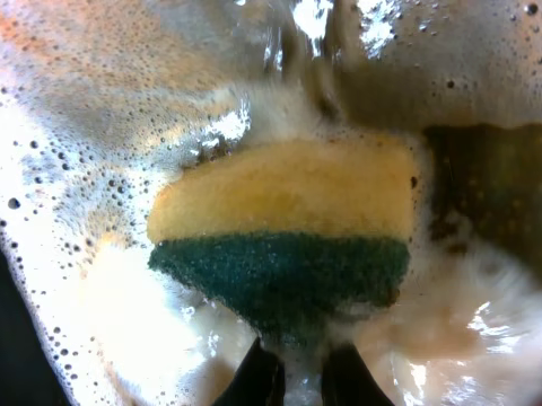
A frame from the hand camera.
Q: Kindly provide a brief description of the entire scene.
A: A two-layered sponge, yellow on one side and dark green on the other, is at the tips of a dark gripper. It is against a wet, shiny surface covered in pale and brownish suds. A darker brown patch is visible on the right.
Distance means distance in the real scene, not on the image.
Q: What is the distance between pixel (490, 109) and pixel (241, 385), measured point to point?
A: 7.3 cm
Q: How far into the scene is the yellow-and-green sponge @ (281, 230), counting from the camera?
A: 7.4 cm
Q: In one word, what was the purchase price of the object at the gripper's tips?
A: Unknown
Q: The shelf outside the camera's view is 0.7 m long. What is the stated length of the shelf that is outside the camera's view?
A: It is 0.7 m.
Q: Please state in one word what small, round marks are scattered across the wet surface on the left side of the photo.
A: Bubbles
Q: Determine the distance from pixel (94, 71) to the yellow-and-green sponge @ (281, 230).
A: 5.2 cm
